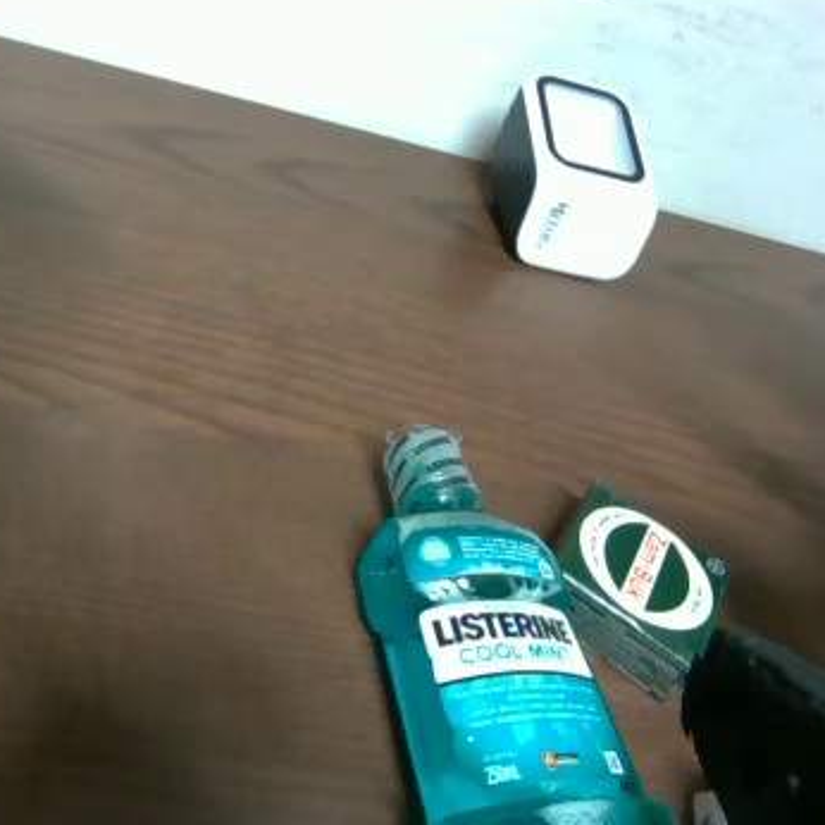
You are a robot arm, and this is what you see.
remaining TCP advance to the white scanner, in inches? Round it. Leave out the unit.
16
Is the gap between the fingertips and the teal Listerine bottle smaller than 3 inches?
No.
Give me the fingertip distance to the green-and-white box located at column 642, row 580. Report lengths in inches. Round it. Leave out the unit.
9
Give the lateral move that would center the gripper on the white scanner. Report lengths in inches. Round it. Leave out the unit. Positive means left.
-6
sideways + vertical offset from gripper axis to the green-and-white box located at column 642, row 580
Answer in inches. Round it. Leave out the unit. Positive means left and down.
-5, 5
